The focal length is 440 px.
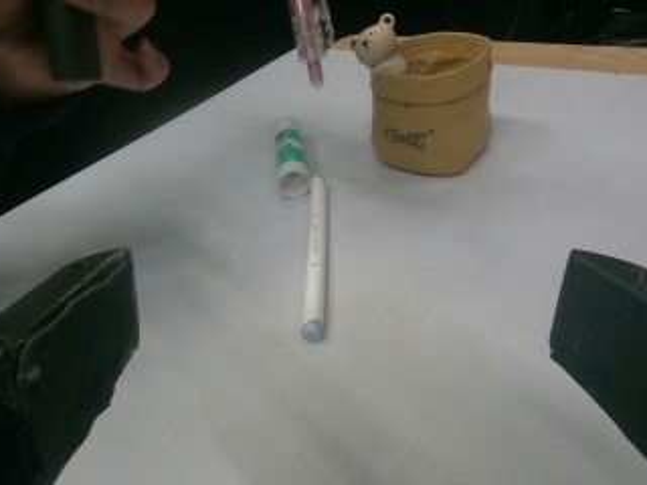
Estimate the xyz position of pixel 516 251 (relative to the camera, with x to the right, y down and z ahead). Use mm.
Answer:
(107, 5, 250)

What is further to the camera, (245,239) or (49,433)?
(245,239)

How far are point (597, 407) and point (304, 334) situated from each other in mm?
131

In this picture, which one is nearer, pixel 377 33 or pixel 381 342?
pixel 381 342

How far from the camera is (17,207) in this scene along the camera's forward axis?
0.450 meters

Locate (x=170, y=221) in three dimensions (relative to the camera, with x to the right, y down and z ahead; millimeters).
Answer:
(-126, -18, 357)

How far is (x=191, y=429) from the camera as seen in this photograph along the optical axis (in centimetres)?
21.2

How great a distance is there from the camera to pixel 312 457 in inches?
7.48

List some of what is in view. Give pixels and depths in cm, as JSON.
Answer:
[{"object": "green-banded tube", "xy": [292, 156], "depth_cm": 34.1}, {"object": "white pen", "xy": [314, 259], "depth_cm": 26.8}, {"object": "tan pot", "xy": [431, 108], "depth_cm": 28.1}]

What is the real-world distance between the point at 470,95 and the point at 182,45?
0.414 metres

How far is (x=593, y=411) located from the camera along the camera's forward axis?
0.590 ft

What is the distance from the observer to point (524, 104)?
1.196ft

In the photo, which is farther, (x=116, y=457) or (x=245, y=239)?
(x=245, y=239)

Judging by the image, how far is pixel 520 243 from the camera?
25.4 centimetres

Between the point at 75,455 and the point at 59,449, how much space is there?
191 millimetres

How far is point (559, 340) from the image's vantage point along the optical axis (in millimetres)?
91

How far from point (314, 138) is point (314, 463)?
0.288 meters

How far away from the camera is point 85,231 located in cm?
37.6
